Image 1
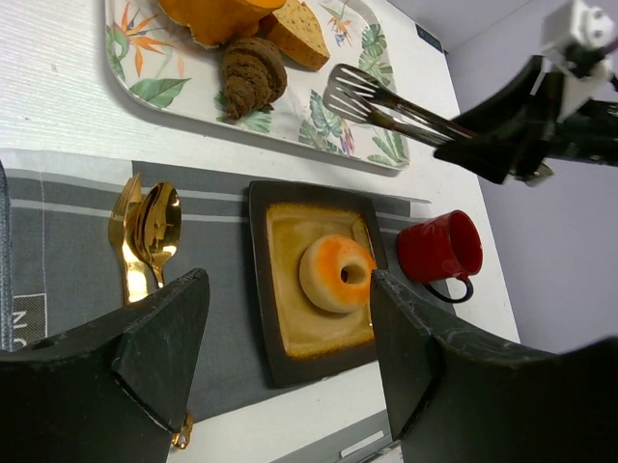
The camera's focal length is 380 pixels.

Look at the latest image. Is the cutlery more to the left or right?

Left.

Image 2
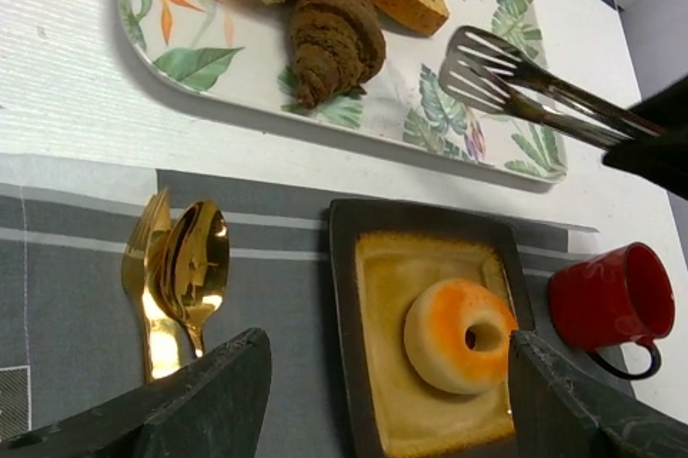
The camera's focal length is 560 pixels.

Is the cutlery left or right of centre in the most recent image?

Left.

